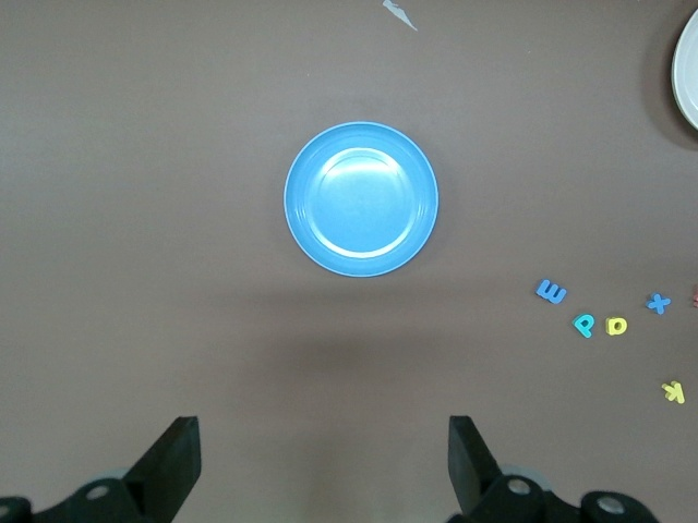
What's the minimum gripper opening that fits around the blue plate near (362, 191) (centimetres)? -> 19.6 cm
